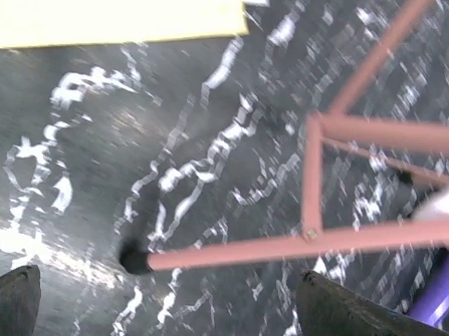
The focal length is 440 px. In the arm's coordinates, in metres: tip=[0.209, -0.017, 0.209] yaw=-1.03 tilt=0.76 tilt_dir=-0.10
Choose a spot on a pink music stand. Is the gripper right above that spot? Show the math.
Pink music stand: at (358, 242)
Going straight down, the gripper lands at: (34, 180)
Gap right in the picture ≈ 0.146 m
Gap up in the picture ≈ -0.023 m
Picture right, in the arm's axes = (cos(yaw), sin(yaw)) = (cos(-1.03), sin(-1.03)) = (0.515, -0.857)
Picture up, in the arm's axes = (-sin(yaw), cos(yaw)) = (0.857, 0.515)
Move = gap right × picture right + gap up × picture up = 0.146 × (0.515, -0.857) + (-0.023) × (0.857, 0.515) = (0.055, -0.137) m
Goal = tip + move = (0.209, -0.017) + (0.055, -0.137) = (0.264, -0.154) m
Distance to move = √(0.055² + (-0.137)²) = 0.148 m
Lined up (within 0.02 m)? 0.148 ≥ 0.02, so no
